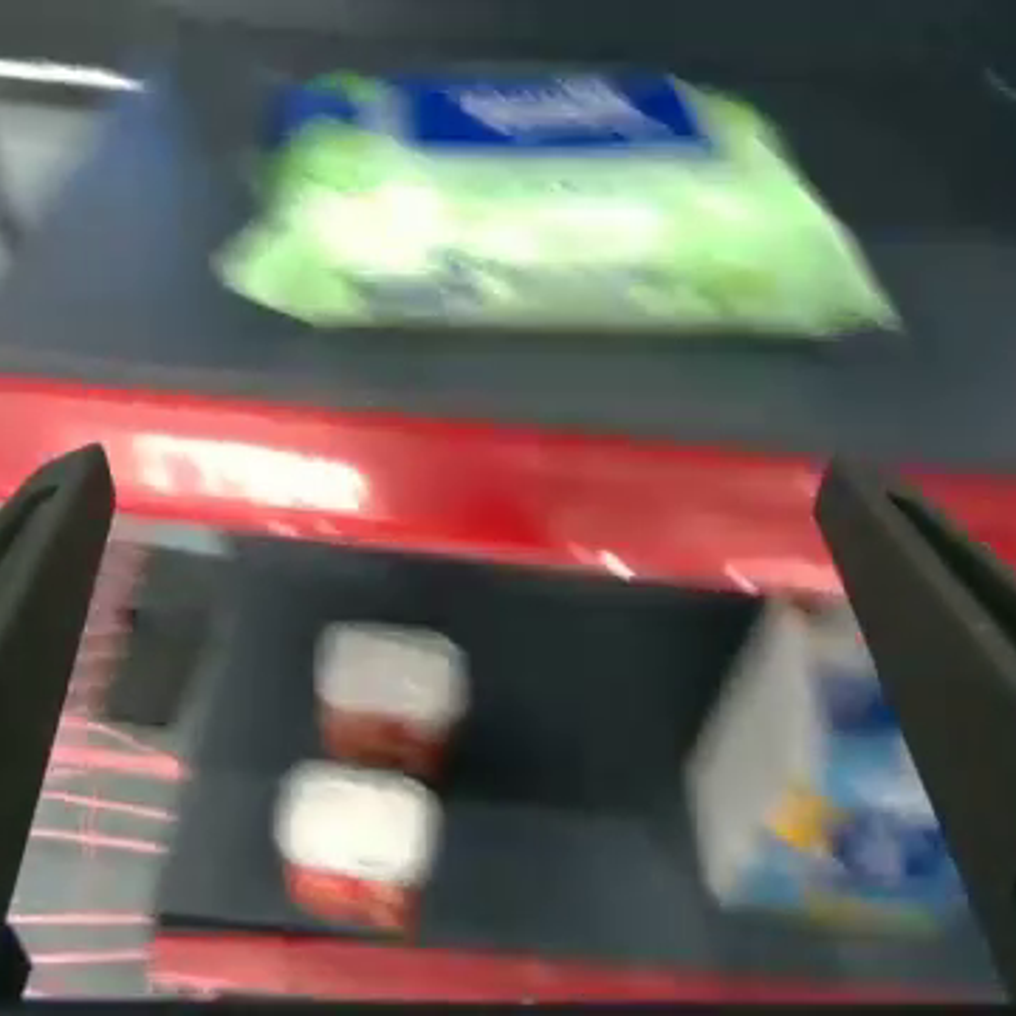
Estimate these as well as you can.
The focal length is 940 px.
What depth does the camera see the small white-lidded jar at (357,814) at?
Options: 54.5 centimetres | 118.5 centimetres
54.5 centimetres
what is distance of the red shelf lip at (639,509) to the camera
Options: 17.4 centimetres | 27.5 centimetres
27.5 centimetres
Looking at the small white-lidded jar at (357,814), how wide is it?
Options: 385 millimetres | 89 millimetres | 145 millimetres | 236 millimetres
89 millimetres
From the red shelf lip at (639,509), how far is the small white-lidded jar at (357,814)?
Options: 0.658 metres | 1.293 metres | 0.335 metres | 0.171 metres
0.335 metres
